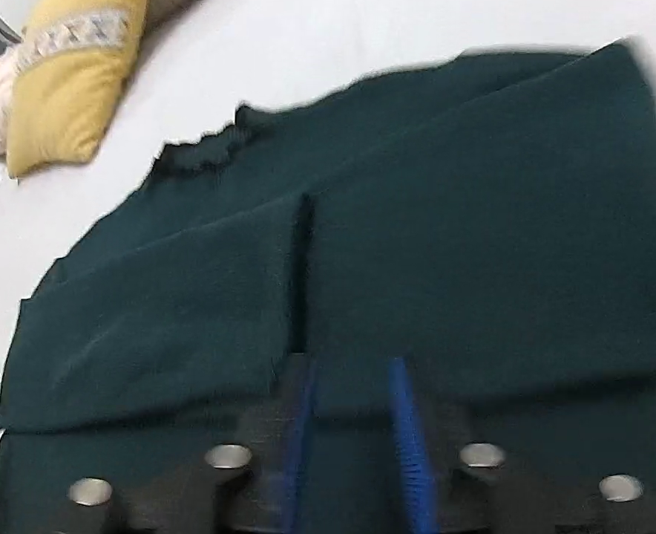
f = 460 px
Depth-wise, the spot at pixel (112,408) or the spot at pixel (522,308): which comes first?
the spot at pixel (522,308)
Tell me how far into the scene the spot at pixel (43,378) sits, measured from the camera. Roughly is fine.
~325 mm
Which of the spot at pixel (140,200) and the spot at pixel (199,40) is the camera farther from?
the spot at pixel (199,40)
Quick one: depth of the spot at pixel (36,273)? Roughly is fine.
~478 mm
what's the real distance the spot at pixel (36,273) to the spot at pixel (522,308)
Roughly is fine.
~533 mm
Determine the distance from the spot at pixel (399,181) to the spot at pixel (199,40). Roughly is fine.
~497 mm
